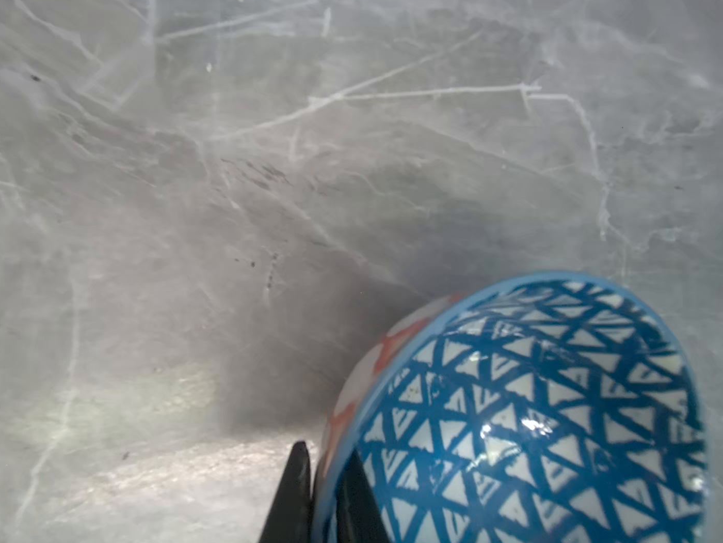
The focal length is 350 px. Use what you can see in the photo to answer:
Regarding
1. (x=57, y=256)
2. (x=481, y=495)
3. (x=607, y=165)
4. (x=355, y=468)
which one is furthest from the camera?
(x=607, y=165)

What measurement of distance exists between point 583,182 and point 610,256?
3.3 cm

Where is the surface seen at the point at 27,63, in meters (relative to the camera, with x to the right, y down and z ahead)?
(-0.120, -0.070, 0.110)

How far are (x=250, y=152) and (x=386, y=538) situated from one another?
0.390 feet

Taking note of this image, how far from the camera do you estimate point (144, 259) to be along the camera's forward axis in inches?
4.77

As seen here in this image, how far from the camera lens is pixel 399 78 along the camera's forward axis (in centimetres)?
14.2

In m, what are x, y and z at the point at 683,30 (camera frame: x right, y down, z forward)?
(0.145, -0.103, 0.172)

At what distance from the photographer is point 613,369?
128 mm

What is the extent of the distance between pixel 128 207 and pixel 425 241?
0.12 m

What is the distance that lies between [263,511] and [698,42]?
0.27 m

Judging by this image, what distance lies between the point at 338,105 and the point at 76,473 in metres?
0.16

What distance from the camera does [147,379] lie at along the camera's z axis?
0.402ft

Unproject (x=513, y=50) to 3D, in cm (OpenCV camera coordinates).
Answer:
(6.4, -8.8, 15.3)

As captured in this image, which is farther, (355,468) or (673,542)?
(673,542)

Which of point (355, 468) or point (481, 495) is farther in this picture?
point (481, 495)

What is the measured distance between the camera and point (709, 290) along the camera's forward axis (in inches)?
7.00

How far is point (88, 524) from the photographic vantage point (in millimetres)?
119

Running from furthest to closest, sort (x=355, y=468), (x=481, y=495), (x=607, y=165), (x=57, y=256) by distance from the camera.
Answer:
(x=607, y=165) > (x=481, y=495) > (x=57, y=256) > (x=355, y=468)

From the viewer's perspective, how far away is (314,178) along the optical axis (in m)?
0.14

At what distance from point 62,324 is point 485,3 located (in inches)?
8.07

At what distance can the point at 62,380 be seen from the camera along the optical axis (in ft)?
0.38

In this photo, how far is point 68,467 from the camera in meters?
0.12

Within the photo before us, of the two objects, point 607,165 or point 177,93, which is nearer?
point 177,93
